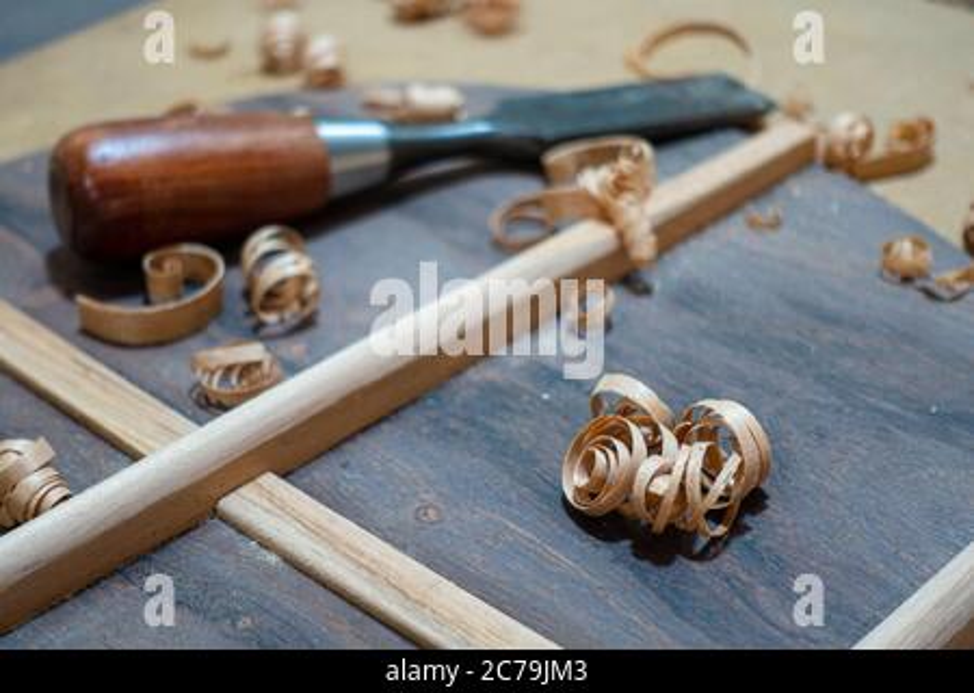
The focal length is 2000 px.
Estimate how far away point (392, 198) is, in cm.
68.5
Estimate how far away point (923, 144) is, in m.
0.723
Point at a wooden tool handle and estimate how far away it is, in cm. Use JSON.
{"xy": [182, 180], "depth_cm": 63.0}
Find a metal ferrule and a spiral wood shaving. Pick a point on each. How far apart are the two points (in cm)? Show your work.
Metal ferrule: at (356, 154), depth ~ 66.3 cm
Spiral wood shaving: at (665, 460), depth ~ 53.6 cm
Gap across the image ~ 13.1 cm
Depth gap = 66.3 - 53.6 = 12.7 cm
Total distance = sqrt(gap across the image**2 + depth gap**2) = sqrt(13.1**2 + 12.7**2) = 18.2 cm
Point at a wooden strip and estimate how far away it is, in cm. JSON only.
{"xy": [369, 570], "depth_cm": 51.8}
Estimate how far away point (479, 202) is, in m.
0.683
